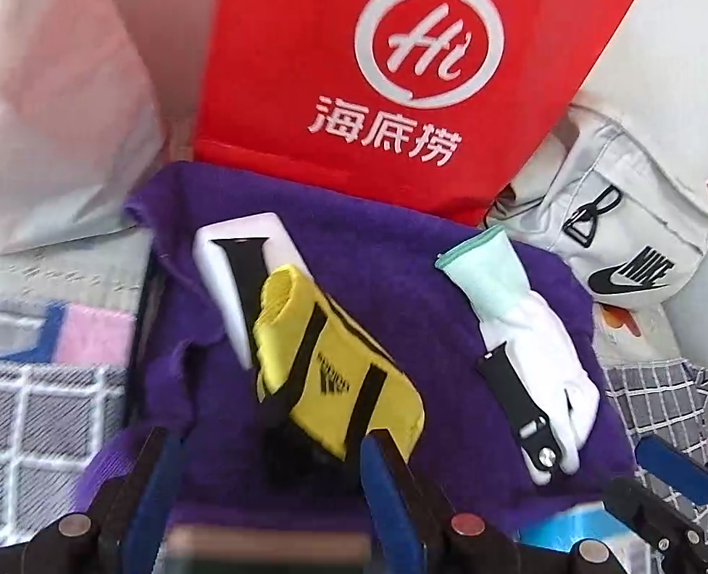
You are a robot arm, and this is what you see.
<question>the spot at pixel (459, 412) or the spot at pixel (625, 213) nearer to camera</question>
<answer>the spot at pixel (459, 412)</answer>
<question>Please give distance of the spot at pixel (625, 213) from the spot at pixel (506, 483). In inches, please.</question>
<answer>10.0 inches</answer>
<question>how far away is the spot at pixel (506, 483) from the camera in this shot
In inches, please.</question>
<answer>10.0 inches</answer>
<question>In this picture, how far from the camera is the spot at pixel (282, 428)? In inches, please.</question>
<answer>6.8 inches</answer>
